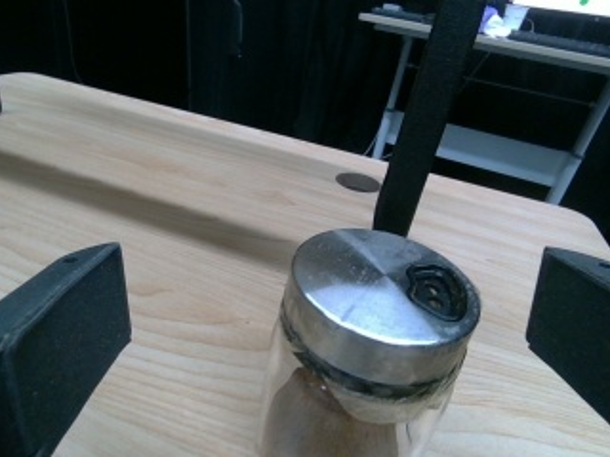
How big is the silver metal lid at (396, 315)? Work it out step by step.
Physical span: about 4.9 cm
Edges: (290, 275), (468, 342)
Span in pixels = sqrt((468 - 290)^2 + (342 - 275)^2) = 190 px
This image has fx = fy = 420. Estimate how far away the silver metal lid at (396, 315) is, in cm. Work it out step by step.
Depth = focal length * physical span / span in pixels = 420 * 4.9 / 190 = 10.8 cm
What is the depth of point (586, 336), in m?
0.077
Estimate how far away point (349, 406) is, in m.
0.109
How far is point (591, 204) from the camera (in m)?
1.626
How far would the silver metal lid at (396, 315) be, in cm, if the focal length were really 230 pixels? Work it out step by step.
Depth = focal length * physical span / span in pixels = 230 * 4.9 / 190 = 5.9 cm
